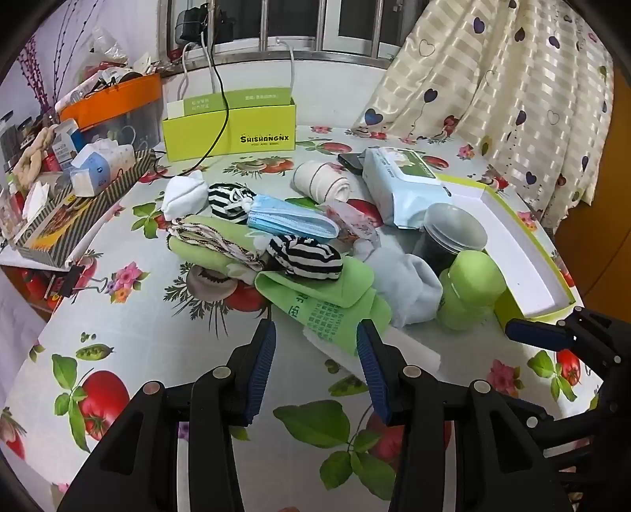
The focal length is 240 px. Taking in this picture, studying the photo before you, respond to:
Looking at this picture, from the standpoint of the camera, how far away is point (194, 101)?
1.103 ft

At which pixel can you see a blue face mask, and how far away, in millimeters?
(291, 223), 216 millimeters

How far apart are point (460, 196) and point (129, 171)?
621 mm

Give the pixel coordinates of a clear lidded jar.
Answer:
(454, 232)

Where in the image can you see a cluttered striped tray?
(66,221)

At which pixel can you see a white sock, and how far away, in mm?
[183,195], 244 mm

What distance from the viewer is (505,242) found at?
0.957 feet

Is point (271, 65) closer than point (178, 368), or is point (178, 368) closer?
point (178, 368)

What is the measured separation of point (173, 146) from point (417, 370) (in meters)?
0.53

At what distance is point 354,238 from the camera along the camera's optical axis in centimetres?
21.0

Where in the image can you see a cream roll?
[322, 183]

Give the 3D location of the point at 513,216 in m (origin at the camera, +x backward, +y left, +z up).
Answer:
(-0.302, -0.338, 0.082)

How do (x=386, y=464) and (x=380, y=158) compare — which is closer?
(x=386, y=464)

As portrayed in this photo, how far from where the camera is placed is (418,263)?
17.8 centimetres

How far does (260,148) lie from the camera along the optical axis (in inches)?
17.07

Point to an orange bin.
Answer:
(114,102)

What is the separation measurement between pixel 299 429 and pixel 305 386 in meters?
0.03

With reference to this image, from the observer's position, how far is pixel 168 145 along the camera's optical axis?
0.38 m

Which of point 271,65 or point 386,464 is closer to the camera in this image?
point 386,464

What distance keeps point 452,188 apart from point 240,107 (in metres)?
0.41

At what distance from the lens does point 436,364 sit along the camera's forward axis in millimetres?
139

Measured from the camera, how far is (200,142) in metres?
0.40

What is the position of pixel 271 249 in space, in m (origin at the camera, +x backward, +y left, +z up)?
(-0.197, 0.035, 0.012)
